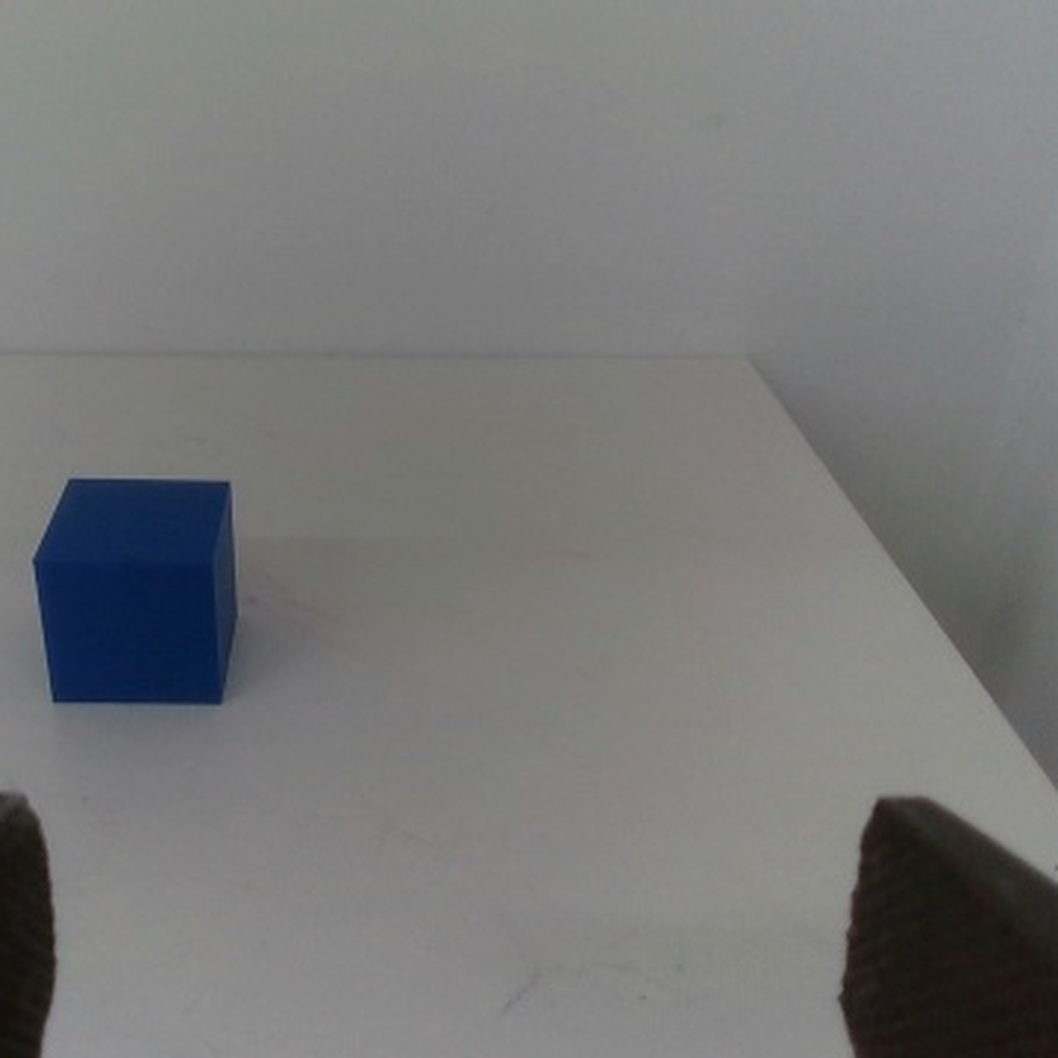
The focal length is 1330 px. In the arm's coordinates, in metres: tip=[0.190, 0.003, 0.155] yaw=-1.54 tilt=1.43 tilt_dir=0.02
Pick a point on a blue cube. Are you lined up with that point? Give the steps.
Blue cube: pixel (136, 559)
Where the gripper would land, going straight down: below the picture
Gap right in the picture ≈ -0.075 m
Gap up in the picture ≈ 0.242 m
Picture right, in the arm's axes = (cos(yaw), sin(yaw)) = (cos(-1.54), sin(-1.54)) = (0.031, -1.000)
Picture up, in the arm's axes = (-sin(yaw), cos(yaw)) = (1.000, 0.031)
Move = gap right × picture right + gap up × picture up = -0.075 × (0.031, -1.000) + 0.242 × (1.000, 0.031) = (0.240, 0.083) m
Target = tip + move = (0.190, 0.003) + (0.240, 0.083) = (0.430, 0.086) m
Distance to move = √(0.240² + 0.083²) = 0.254 m
Lined up (within 0.02 m)? 0.254 ≥ 0.02, so no
